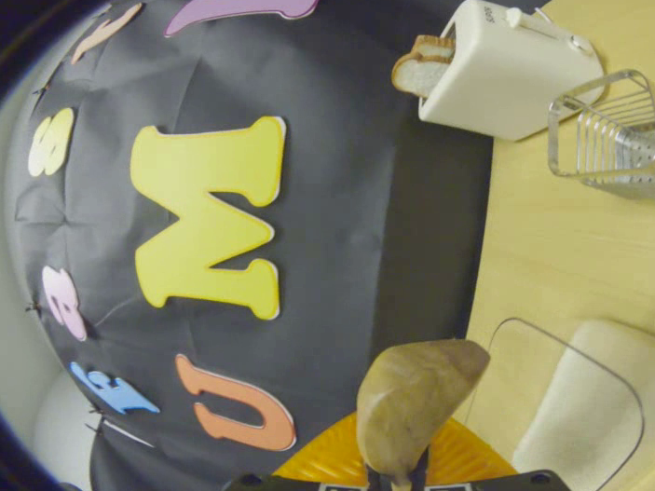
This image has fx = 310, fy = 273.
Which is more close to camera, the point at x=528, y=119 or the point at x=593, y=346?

the point at x=593, y=346

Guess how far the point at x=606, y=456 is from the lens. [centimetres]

approx. 12.1 cm

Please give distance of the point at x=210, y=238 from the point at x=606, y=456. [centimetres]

approx. 61.7 cm

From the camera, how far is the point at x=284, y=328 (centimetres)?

approx. 51.1 cm

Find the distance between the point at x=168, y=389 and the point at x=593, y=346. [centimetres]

approx. 79.1 cm

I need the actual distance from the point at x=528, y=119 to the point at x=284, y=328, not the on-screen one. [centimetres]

approx. 51.8 cm

